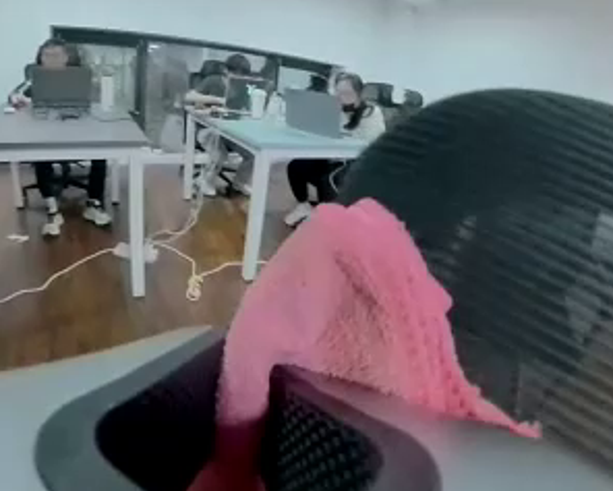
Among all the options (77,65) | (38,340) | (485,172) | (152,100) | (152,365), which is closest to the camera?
(152,365)

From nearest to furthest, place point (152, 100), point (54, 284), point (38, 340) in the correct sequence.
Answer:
point (38, 340), point (54, 284), point (152, 100)

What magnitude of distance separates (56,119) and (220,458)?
1.550m

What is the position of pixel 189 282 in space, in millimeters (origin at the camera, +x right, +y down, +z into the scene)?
(-586, 204, 1532)

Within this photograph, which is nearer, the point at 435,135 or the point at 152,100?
the point at 435,135

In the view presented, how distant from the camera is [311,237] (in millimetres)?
106

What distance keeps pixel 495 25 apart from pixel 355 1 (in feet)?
5.675

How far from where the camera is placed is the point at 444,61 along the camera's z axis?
3.266m

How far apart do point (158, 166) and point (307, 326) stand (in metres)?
3.192

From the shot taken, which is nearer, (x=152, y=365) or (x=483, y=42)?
(x=152, y=365)

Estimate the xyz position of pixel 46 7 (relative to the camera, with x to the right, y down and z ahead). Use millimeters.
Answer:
(-2195, -1990, 1591)

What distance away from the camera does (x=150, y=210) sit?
2.041 meters

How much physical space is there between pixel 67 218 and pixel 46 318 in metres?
0.926

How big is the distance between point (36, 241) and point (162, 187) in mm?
1184

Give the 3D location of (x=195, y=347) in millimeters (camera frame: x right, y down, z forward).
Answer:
(-31, 30, 87)

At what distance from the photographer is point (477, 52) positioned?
2.943 meters

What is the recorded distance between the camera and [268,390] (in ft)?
0.325

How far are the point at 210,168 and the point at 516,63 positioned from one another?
3.235m

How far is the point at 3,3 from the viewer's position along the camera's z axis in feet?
4.381

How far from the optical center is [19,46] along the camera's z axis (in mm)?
1628

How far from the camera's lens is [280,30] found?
2.966 m

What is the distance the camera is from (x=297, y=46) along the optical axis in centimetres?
318.3

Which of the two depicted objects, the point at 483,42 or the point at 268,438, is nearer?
the point at 268,438
